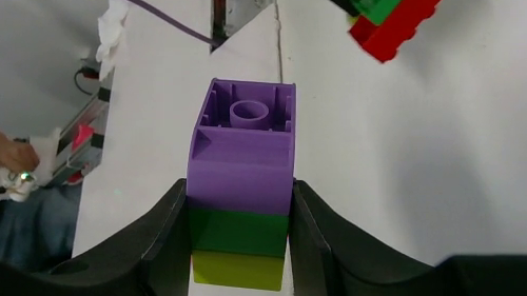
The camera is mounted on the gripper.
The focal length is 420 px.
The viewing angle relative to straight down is 52°.
